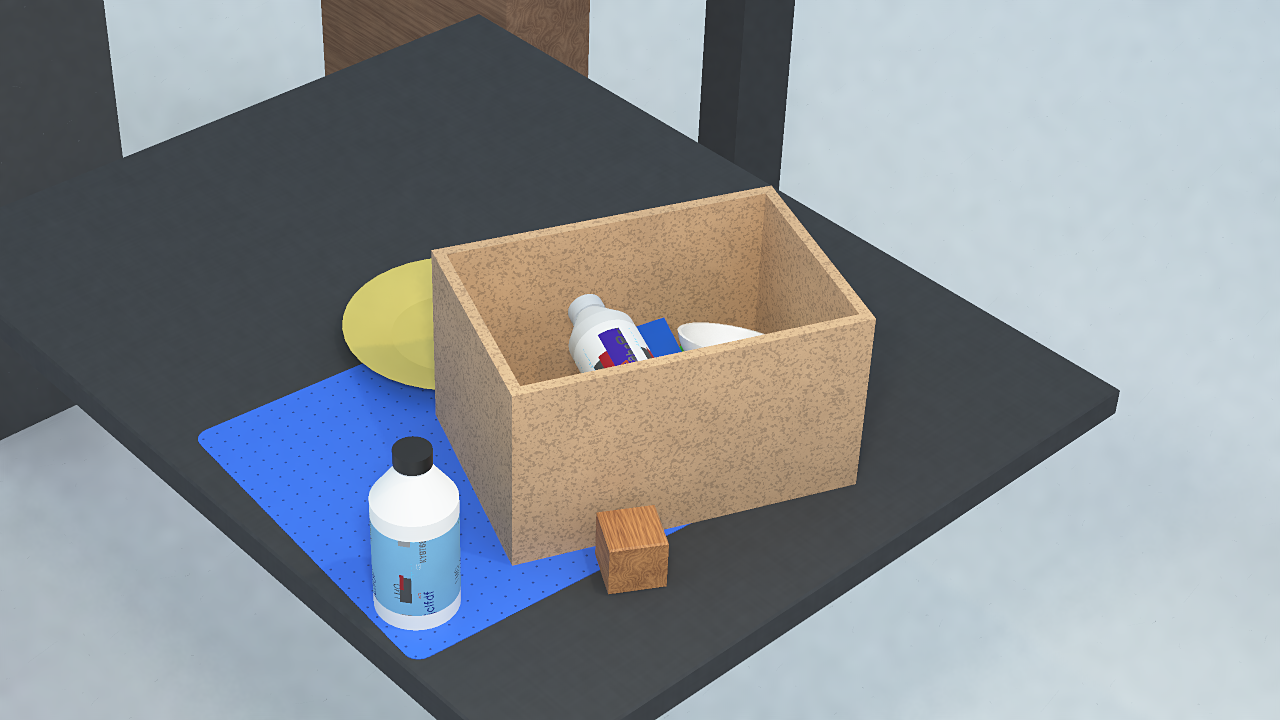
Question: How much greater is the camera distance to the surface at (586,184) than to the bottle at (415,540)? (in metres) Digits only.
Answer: 0.55

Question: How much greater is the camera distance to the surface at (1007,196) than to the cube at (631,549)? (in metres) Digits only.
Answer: 2.08

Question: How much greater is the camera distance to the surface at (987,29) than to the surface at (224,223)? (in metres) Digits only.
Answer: 2.12

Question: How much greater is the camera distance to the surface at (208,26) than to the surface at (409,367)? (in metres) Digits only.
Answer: 2.21

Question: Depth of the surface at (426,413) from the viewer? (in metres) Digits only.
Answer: 1.93

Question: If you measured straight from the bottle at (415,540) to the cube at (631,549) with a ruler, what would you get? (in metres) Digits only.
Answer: 0.17

